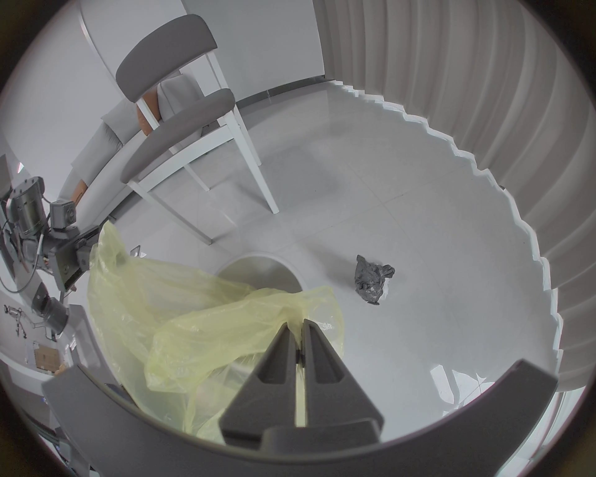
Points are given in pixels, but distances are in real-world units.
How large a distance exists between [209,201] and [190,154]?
1.614 feet

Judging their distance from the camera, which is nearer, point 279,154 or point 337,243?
point 337,243

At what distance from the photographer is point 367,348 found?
1.276 ft

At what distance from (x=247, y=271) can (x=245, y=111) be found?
172.1 cm

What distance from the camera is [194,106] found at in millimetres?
258

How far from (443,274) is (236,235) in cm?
80.1

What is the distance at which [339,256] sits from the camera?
528 millimetres

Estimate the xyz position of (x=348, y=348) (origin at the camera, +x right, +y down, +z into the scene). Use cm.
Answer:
(14.9, 32.1, 40.0)

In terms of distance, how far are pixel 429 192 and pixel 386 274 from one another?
20.14 inches

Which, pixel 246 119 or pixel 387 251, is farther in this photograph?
pixel 246 119

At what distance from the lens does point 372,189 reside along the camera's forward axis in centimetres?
61.8

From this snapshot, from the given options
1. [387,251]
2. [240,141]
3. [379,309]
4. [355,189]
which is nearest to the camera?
[240,141]

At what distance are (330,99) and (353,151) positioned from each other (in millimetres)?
862

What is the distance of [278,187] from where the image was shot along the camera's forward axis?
2.379 ft

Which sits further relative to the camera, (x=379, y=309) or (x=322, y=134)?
(x=322, y=134)

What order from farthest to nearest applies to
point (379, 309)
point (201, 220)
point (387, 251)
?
point (201, 220)
point (387, 251)
point (379, 309)

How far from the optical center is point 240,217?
2.273ft

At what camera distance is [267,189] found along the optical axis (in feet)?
1.79

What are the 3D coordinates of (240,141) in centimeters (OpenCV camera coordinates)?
(-15.1, -25.6, 37.3)

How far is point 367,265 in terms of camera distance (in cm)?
33.0

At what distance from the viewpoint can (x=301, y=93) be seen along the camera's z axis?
1.30 metres

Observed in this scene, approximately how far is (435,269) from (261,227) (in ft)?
2.19

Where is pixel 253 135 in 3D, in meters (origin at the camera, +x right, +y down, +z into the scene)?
(-0.319, -0.749, 1.026)
